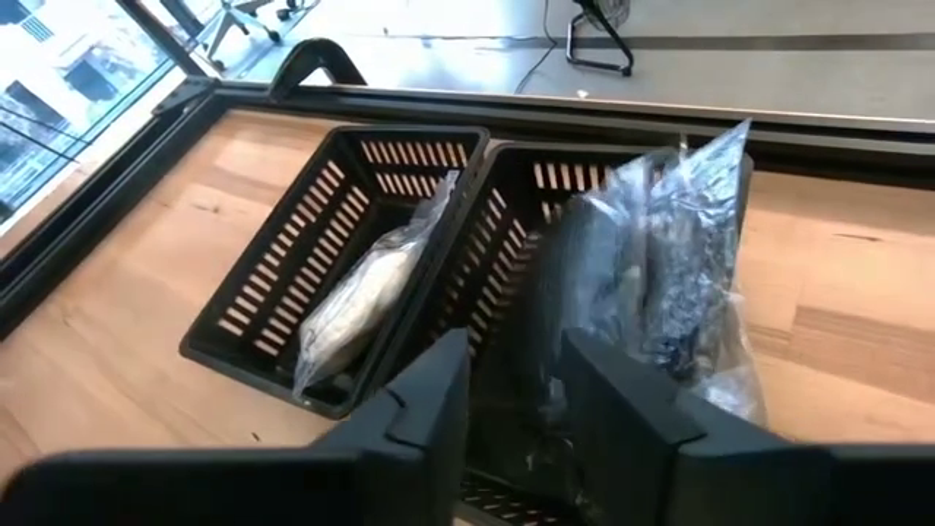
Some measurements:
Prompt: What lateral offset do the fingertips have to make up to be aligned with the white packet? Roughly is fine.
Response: left by 58 mm

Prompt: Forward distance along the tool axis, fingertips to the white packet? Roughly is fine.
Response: 87 mm

